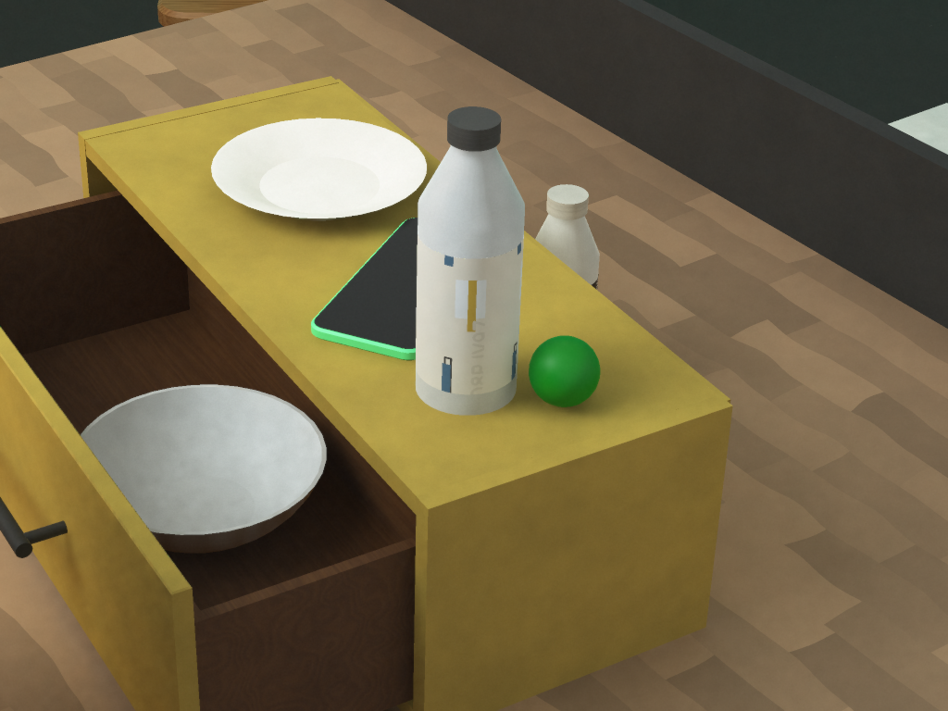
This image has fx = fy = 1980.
### What's the depth of the plate at (318, 168) in this frame in cm?
Roughly 143cm

### What's the depth of the ball at (564, 371) in this frame in cm?
Roughly 116cm

### What's the depth of the bottle at (469, 272) in this frame in cm?
Roughly 112cm

### What's the depth of the surface at (295, 605) in this frame in cm?
Roughly 111cm

### What's the depth of the bowl at (209, 463) in this frame in cm?
Roughly 139cm

### What's the depth of the surface at (385, 180) in this frame in cm?
Roughly 141cm

